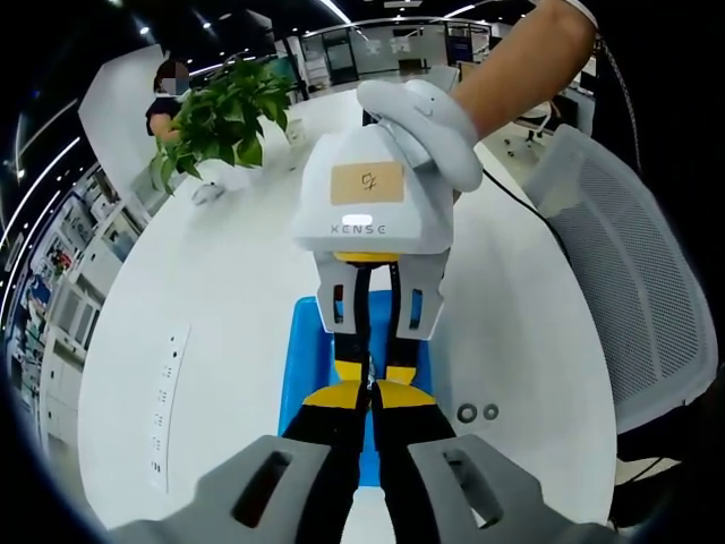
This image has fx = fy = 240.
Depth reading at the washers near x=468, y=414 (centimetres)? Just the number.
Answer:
18.0
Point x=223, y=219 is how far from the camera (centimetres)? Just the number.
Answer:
46.8
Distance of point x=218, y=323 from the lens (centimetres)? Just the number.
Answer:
29.3
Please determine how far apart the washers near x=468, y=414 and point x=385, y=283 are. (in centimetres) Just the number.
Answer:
17.6
